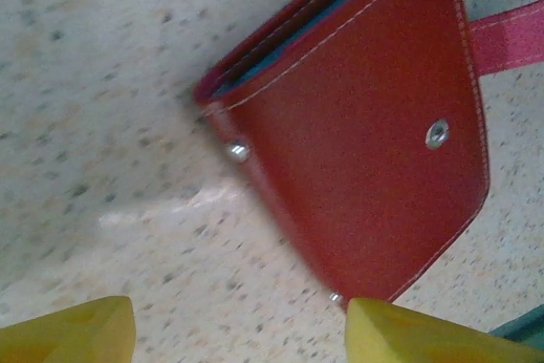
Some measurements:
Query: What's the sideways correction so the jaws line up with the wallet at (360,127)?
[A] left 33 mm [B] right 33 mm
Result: B
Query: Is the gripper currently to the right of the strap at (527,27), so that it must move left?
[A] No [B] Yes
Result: A
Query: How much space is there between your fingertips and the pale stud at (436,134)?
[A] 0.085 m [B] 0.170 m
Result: A
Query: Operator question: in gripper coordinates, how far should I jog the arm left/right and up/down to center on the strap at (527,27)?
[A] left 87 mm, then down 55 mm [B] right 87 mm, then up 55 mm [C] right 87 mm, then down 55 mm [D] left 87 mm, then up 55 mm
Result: B
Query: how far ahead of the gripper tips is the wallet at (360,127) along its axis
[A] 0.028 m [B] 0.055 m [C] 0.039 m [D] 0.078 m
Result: C
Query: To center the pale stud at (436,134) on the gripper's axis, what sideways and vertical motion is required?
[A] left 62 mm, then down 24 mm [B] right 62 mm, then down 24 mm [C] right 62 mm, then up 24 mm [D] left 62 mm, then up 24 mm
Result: C
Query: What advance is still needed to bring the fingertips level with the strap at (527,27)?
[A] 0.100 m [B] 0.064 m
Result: B
